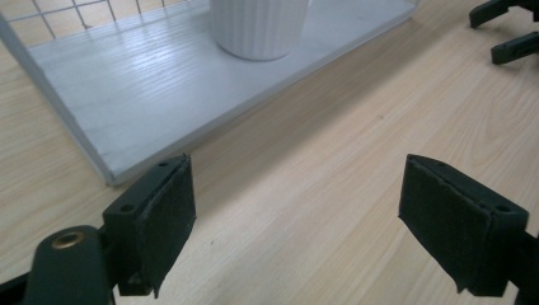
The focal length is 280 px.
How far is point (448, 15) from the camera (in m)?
0.377
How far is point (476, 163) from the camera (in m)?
0.225
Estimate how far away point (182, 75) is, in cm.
22.1
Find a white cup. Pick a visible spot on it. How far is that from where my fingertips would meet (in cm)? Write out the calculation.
Where the fingertips would meet: pixel (293, 171), depth: about 11.4 cm
White cup: pixel (257, 26), depth: about 20.8 cm
Forward = object depth - fingertip depth = 20.8 - 11.4 = 9.4 cm
Right of the fingertips: about -1.9 cm
Down from the fingertips: about -10.3 cm
Total distance = sqrt(forward^2 + right^2 + down^2) = sqrt(9.4^2 + (-1.9)^2 + (-10.3)^2) = 14.1 cm
